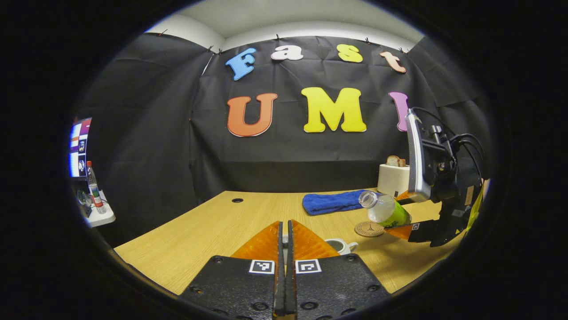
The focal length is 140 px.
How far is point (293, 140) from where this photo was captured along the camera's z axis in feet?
2.305

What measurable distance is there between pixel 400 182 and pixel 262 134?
27.84 inches

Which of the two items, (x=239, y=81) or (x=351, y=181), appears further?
(x=239, y=81)

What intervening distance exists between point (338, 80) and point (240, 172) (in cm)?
82.7

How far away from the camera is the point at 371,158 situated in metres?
0.635

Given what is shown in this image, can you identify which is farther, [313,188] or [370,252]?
[313,188]

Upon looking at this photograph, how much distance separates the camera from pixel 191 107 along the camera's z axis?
2.417 feet

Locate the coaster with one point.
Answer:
(369,229)

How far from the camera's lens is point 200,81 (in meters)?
0.759

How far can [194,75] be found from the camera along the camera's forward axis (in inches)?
27.22

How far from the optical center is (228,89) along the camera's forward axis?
769 mm

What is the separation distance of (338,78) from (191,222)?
3.391ft

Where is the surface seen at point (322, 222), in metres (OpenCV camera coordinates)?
(0.116, 0.202, 0.382)

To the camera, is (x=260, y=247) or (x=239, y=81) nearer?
(x=260, y=247)

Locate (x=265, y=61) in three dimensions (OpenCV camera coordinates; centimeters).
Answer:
(-12.5, -79.9, 73.2)

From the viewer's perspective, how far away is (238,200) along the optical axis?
1.950 feet

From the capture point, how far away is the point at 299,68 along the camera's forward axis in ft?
2.269

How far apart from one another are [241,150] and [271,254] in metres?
0.713

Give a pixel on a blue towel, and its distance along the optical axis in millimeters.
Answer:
(330, 202), 469 millimeters
